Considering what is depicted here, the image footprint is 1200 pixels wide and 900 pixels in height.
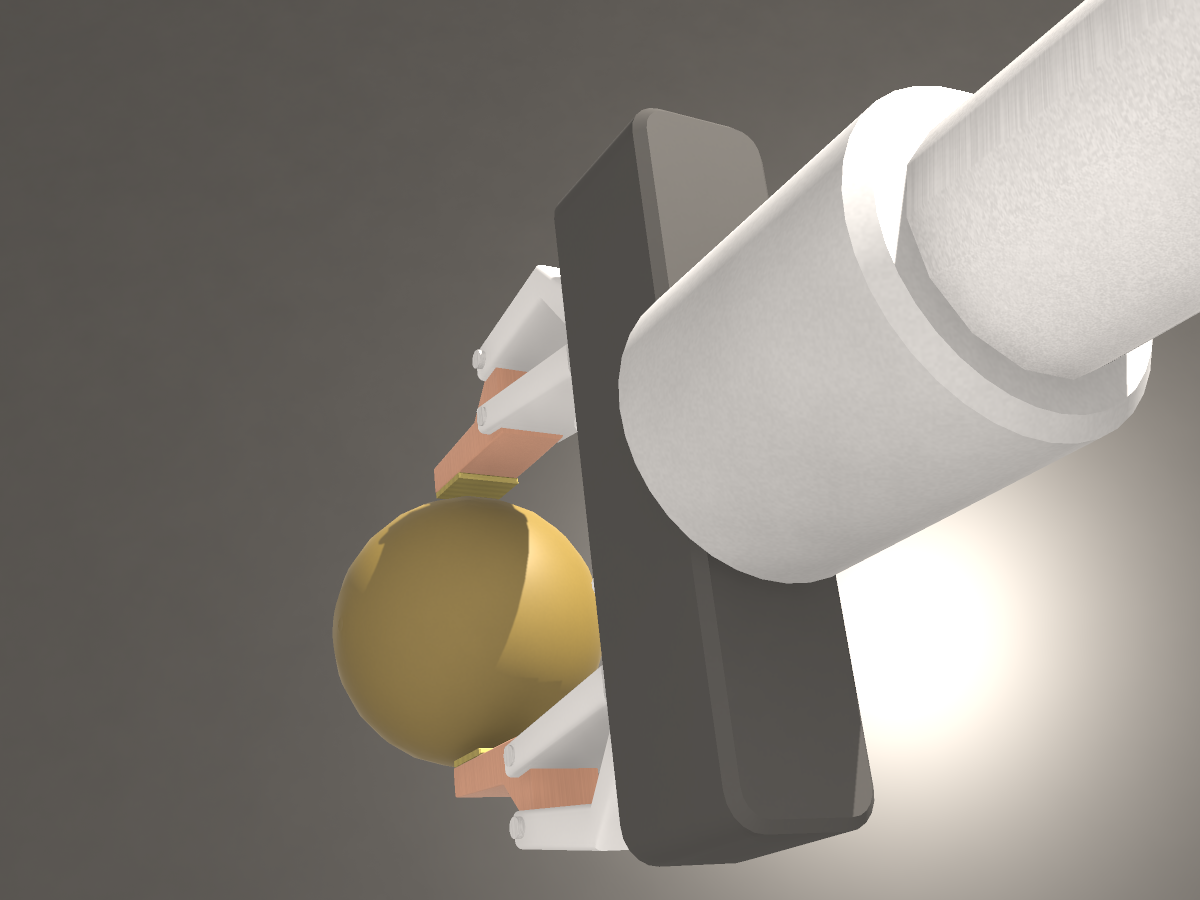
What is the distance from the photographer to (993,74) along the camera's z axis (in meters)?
1.921

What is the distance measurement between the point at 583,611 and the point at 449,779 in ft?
3.722

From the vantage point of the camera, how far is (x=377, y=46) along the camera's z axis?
1.959m

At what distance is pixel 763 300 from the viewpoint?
0.207 metres

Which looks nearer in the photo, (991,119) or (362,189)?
(991,119)

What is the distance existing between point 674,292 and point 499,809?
4.062ft

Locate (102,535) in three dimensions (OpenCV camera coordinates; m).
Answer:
(-0.549, 0.094, 1.571)

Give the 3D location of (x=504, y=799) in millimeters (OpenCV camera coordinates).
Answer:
(-95, 347, 1414)

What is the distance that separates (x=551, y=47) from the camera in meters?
1.955

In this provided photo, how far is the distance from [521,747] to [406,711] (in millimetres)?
40

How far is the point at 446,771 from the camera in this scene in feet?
4.691

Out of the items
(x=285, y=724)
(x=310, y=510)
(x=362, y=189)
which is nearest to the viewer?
(x=285, y=724)

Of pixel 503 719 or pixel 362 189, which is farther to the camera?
pixel 362 189

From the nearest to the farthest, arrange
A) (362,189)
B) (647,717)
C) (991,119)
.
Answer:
(991,119)
(647,717)
(362,189)

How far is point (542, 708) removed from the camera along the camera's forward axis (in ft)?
1.090

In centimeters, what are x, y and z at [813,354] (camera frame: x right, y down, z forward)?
(3.0, -1.3, 20.0)

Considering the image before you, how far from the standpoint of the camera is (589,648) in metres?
0.340

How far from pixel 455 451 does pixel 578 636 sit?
0.184 feet

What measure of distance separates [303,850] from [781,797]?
1.250 meters

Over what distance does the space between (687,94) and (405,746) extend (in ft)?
5.477

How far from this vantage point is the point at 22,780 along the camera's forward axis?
1.429 metres

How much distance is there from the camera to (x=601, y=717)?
0.911ft

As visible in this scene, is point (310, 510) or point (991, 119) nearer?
point (991, 119)
